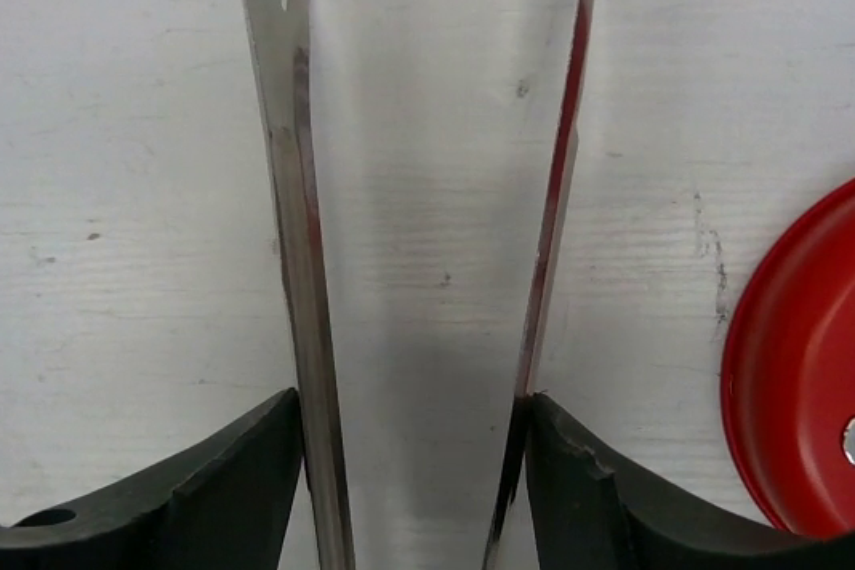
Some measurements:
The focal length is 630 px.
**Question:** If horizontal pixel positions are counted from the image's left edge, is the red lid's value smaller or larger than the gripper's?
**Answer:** larger

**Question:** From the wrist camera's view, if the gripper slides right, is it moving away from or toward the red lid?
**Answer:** toward

